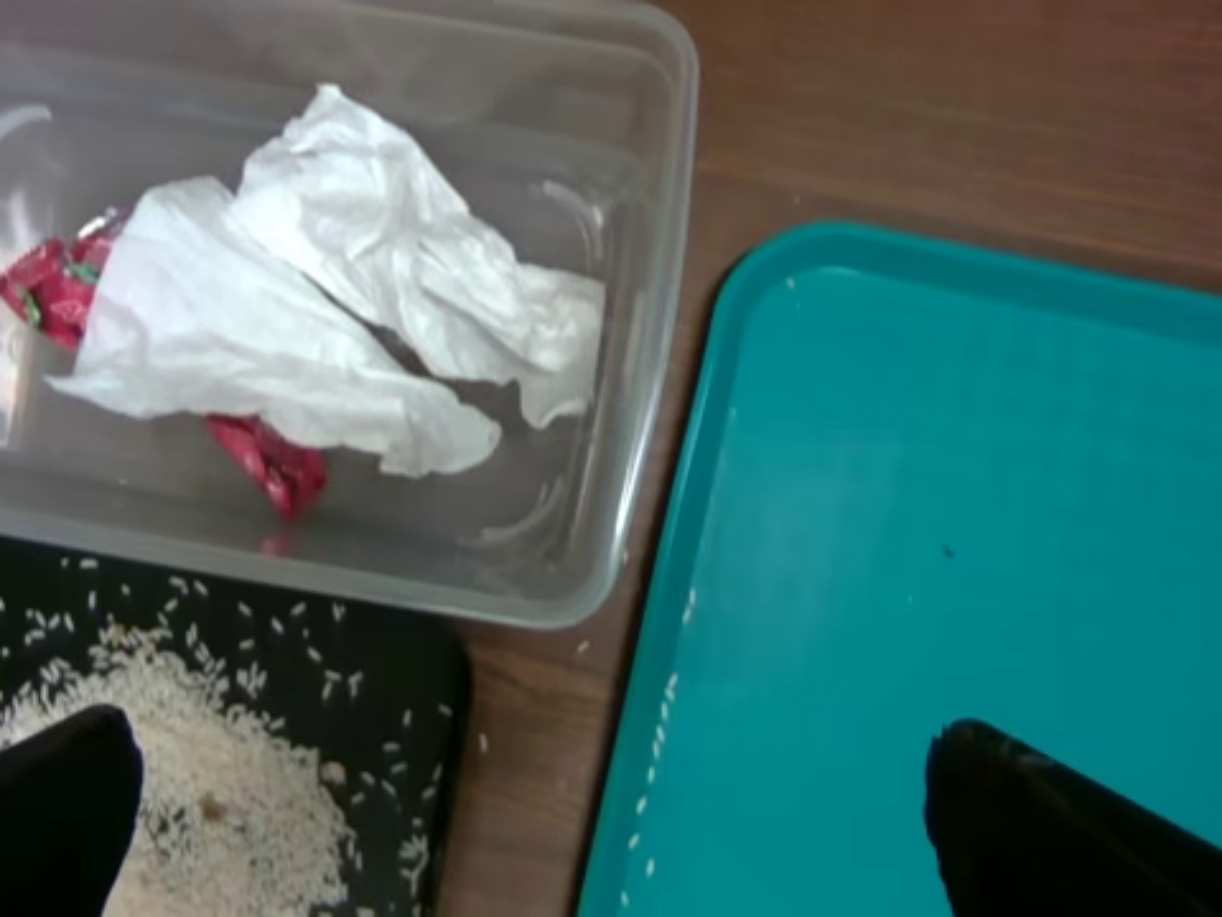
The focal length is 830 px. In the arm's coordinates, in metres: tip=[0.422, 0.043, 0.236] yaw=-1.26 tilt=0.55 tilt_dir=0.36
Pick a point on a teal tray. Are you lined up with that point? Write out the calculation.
Teal tray: pixel (1006, 526)
Where the gripper would land: (548, 628)
Gap right in the image ≈ 0.179 m
Gap up in the image ≈ 0.031 m
Image right, in the arm's axes = (cos(yaw), sin(yaw)) = (cos(-1.26), sin(-1.26)) = (0.306, -0.952)
Image up, in the arm's axes = (-sin(yaw), cos(yaw)) = (0.952, 0.306)
Move = gap right × image right + gap up × image up = 0.179 × (0.306, -0.952) + 0.031 × (0.952, 0.306) = (0.084, -0.161) m
Goal = tip + move = (0.422, 0.043) + (0.084, -0.161) = (0.506, -0.118) m
Distance to move = √(0.084² + (-0.161)²) = 0.182 m
Lined up (within 0.02 m)? 0.182 ≥ 0.02, so no
